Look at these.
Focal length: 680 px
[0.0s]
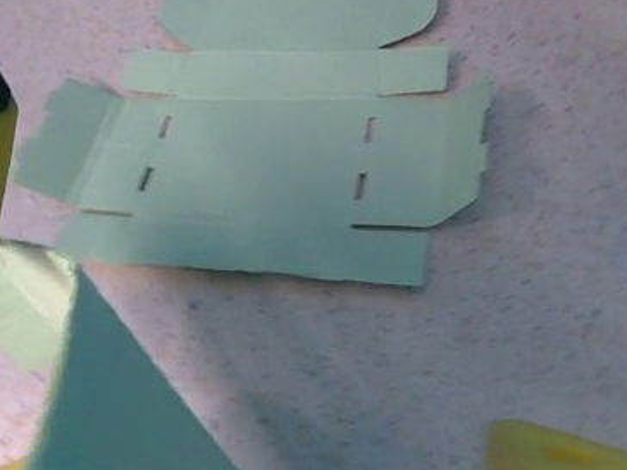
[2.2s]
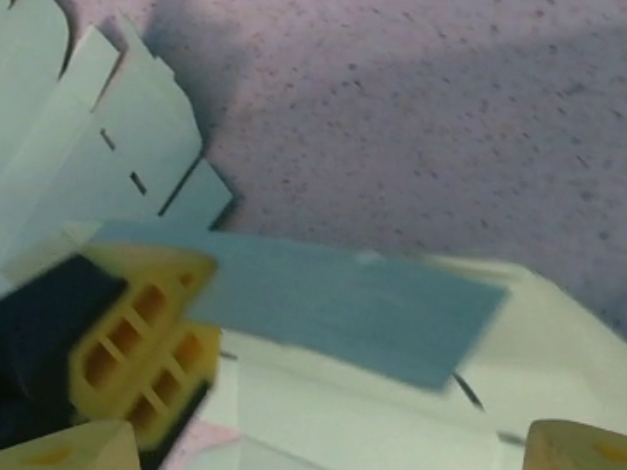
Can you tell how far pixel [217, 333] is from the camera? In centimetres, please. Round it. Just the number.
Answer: 21
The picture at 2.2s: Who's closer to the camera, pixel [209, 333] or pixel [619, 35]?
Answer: pixel [209, 333]
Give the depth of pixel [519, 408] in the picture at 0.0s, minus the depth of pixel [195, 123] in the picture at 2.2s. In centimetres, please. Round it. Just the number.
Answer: -5
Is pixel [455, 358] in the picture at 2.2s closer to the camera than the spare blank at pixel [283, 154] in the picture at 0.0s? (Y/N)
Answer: Y.
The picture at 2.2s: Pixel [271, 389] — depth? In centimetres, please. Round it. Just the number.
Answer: 33
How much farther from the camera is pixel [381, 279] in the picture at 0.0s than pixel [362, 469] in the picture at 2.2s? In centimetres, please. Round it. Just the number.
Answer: 7
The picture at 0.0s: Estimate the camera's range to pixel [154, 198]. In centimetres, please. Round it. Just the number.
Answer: 44
